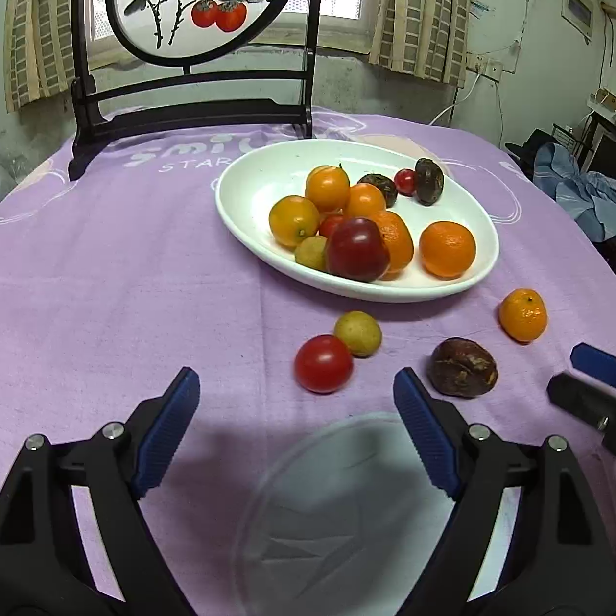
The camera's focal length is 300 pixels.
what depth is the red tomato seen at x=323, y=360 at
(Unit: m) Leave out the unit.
0.14
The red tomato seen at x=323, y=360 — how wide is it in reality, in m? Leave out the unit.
0.03
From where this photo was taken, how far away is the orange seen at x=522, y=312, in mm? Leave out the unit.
175
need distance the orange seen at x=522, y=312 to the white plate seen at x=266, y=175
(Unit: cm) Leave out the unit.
26
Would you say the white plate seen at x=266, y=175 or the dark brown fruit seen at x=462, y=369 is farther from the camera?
white plate
